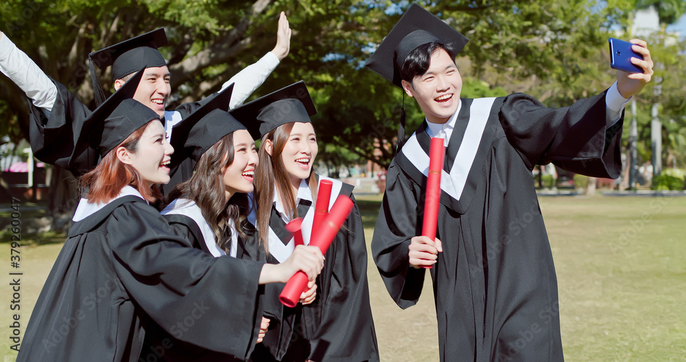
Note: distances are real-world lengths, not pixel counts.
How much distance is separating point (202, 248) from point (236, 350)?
620mm

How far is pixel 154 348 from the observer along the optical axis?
256cm

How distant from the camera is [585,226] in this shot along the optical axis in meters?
15.7

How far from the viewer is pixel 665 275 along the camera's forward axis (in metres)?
8.90

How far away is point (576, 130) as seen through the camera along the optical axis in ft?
7.75

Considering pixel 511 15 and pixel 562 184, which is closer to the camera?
pixel 511 15

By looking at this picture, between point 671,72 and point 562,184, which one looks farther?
point 562,184

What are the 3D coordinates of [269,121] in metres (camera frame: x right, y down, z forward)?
(-0.45, -0.36, 3.54)

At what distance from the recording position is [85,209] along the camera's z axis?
2.43m

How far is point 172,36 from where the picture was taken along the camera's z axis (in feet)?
50.8

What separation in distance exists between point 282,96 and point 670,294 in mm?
6406

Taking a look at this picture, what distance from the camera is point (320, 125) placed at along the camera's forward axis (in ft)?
73.4

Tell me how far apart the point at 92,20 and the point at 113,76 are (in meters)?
10.6

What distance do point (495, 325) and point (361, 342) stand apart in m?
1.00

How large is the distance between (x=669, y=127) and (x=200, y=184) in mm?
50901

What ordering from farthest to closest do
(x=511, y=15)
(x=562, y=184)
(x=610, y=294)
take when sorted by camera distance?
1. (x=562, y=184)
2. (x=511, y=15)
3. (x=610, y=294)

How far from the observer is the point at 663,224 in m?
16.5

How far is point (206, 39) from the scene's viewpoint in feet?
50.9

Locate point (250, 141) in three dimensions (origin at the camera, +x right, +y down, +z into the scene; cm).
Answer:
(-49, -21, 307)

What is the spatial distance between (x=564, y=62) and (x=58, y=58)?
12.6 metres

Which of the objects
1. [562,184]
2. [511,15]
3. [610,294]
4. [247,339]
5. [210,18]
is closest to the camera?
[247,339]

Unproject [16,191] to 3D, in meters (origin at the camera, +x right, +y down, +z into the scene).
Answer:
(-18.25, 0.61, 32.62)

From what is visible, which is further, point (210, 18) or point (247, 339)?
point (210, 18)
